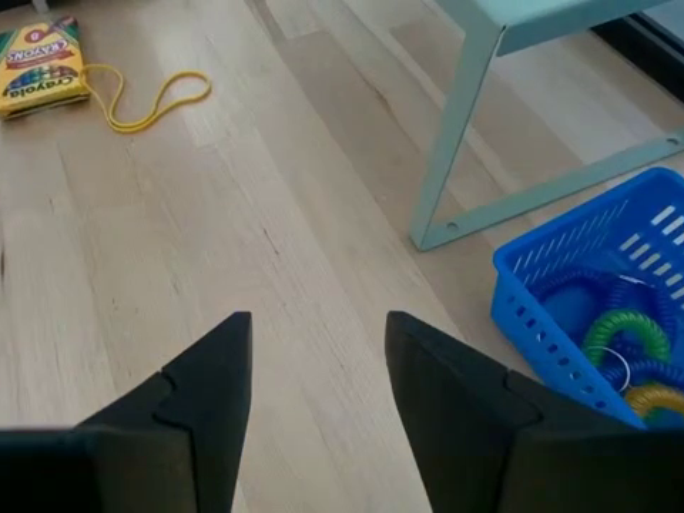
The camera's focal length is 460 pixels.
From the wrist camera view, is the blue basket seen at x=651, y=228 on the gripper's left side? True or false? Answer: false
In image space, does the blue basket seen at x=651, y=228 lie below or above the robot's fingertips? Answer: above
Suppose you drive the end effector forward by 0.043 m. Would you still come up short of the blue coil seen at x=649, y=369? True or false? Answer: true
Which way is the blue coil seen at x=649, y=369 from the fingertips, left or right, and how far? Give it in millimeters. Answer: right: 162 mm
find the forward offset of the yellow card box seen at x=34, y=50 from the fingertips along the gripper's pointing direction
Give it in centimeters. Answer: 32.6 cm
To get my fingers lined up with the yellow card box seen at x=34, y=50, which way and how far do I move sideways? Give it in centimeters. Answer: left: 21.9 cm
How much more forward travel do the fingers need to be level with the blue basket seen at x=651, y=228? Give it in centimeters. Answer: 14.3 cm
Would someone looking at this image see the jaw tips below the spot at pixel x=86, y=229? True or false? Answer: true
